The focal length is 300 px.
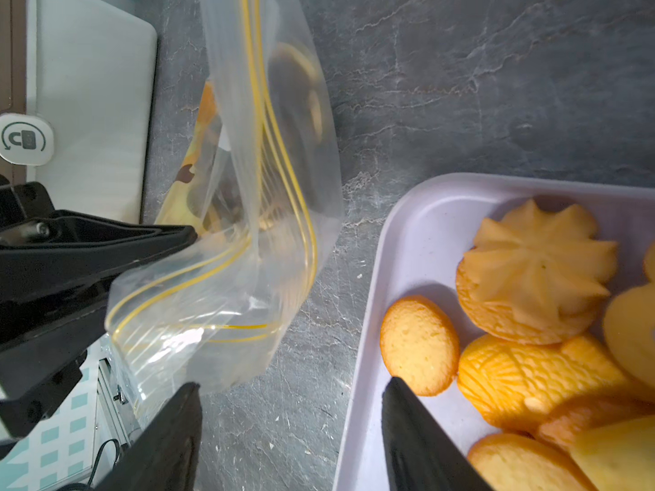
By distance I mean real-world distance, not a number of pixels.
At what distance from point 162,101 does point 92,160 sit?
113mm

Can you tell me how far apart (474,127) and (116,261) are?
16.3 cm

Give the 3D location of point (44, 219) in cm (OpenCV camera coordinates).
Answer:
(-12.4, -1.0, 11.7)

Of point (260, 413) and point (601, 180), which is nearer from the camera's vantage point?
point (601, 180)

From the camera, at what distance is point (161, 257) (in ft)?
0.394

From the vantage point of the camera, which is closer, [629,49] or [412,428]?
[412,428]

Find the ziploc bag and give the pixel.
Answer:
(264, 233)

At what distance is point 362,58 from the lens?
180 mm

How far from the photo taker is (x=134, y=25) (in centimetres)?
33.7

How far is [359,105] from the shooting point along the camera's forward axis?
18.2 cm

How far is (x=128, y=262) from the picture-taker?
11.4 centimetres

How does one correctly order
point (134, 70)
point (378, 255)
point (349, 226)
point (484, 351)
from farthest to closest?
1. point (134, 70)
2. point (349, 226)
3. point (378, 255)
4. point (484, 351)

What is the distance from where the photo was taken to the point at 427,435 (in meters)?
0.077

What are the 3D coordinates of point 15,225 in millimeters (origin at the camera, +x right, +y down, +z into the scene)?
(-126, -7, 106)

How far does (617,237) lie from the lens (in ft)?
0.381

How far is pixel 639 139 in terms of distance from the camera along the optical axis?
0.379 feet

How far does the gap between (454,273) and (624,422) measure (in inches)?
2.60

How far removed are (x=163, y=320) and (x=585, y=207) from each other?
15.5 centimetres
